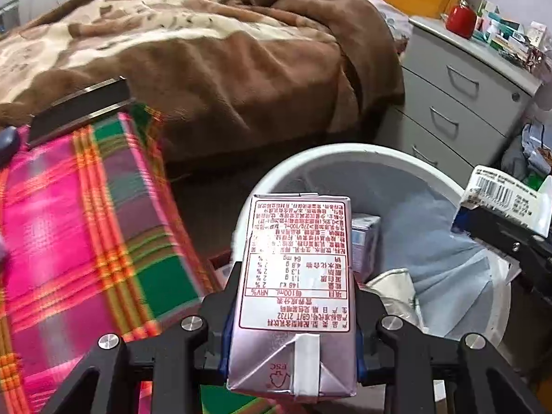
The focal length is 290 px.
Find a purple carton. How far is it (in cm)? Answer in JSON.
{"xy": [293, 345], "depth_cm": 7.4}
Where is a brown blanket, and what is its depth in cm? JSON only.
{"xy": [249, 60], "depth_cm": 56.2}
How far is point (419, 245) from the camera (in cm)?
29.1
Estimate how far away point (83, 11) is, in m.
0.808
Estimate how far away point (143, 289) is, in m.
0.165
